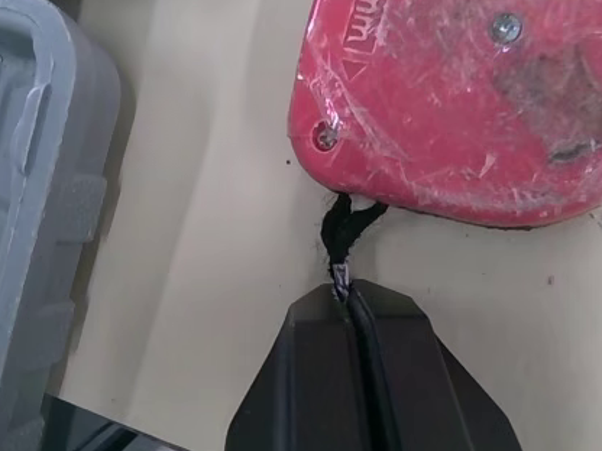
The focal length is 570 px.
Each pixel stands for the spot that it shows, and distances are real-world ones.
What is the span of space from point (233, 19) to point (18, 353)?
0.243 ft

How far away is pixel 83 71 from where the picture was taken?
0.311ft

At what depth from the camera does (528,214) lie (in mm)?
81

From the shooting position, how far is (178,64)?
11.4 centimetres

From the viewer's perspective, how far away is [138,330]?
115mm

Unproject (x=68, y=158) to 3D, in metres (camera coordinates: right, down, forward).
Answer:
(-0.039, -0.011, 0.096)

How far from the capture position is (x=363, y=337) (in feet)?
0.260

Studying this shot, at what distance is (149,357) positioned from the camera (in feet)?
0.374

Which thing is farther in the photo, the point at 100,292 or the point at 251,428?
the point at 100,292

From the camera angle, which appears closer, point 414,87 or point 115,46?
point 414,87

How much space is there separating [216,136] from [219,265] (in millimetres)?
25

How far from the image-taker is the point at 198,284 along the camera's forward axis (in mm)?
111

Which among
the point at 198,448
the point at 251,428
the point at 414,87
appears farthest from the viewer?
the point at 198,448

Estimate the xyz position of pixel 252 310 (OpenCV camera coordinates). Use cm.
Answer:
(-0.9, 1.6, 10.7)

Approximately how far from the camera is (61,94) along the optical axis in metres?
0.093

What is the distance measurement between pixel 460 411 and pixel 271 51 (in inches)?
2.93

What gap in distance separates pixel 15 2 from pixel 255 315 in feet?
0.228

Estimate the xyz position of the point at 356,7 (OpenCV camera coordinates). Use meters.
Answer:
(0.008, -0.032, 0.086)

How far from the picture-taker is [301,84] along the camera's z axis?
3.42 inches

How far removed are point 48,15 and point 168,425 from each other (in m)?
0.079

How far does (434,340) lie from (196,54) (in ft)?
0.240

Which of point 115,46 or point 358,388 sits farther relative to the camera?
point 115,46

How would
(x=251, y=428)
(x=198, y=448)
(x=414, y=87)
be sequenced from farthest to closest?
1. (x=198, y=448)
2. (x=414, y=87)
3. (x=251, y=428)
